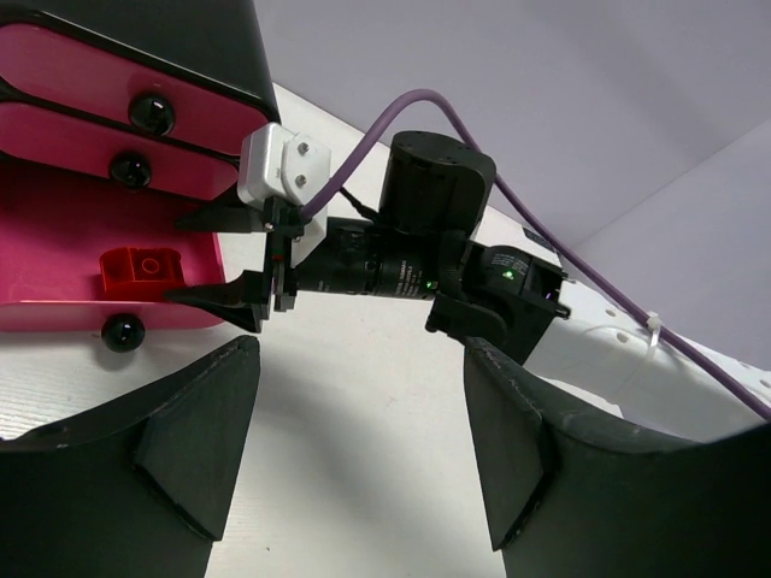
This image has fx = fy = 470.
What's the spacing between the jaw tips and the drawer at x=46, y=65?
28.6 cm
